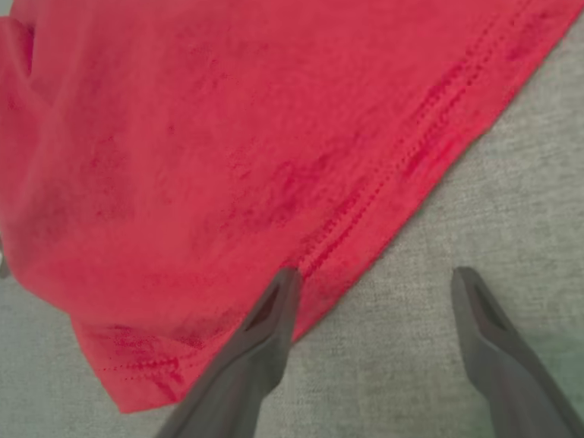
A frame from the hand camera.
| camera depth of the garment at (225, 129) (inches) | 4.8 |
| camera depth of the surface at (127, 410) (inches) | 5.8 |
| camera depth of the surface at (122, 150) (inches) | 5.6 |
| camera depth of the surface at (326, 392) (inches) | 4.1 |
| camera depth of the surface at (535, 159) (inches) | 3.2 |
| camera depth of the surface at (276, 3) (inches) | 4.5 |
